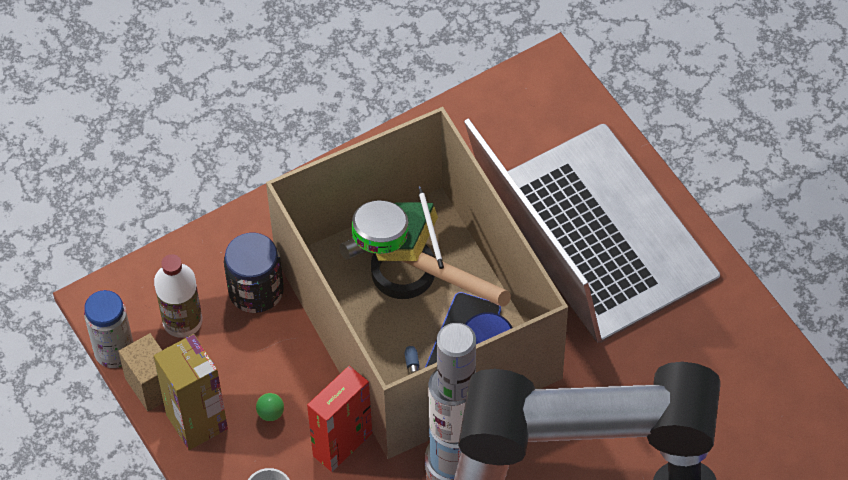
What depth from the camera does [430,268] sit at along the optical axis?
3717 millimetres

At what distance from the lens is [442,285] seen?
3853 millimetres

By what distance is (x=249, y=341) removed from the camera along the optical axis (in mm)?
3808

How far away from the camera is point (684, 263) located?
151.88 inches

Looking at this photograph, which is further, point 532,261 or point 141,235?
point 141,235

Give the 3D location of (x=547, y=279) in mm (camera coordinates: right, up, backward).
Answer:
(181, -58, -3604)

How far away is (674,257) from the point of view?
3.86 meters

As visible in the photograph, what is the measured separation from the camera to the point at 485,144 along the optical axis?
373.5cm

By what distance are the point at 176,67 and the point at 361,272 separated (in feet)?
4.18

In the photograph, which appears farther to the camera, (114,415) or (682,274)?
(114,415)

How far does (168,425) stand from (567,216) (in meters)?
0.72

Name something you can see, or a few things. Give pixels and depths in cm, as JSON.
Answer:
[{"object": "ball", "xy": [270, 407], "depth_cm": 370.2}, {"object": "jar", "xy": [107, 327], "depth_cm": 368.0}]

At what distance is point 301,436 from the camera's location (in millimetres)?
3720

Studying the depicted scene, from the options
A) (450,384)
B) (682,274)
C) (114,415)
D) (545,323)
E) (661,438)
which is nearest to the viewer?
(661,438)

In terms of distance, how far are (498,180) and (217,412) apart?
56.0 centimetres

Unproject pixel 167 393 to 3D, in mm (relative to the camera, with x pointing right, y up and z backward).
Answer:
(-379, -227, -3630)

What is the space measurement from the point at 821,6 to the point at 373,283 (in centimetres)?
160.6

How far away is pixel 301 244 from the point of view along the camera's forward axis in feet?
11.95
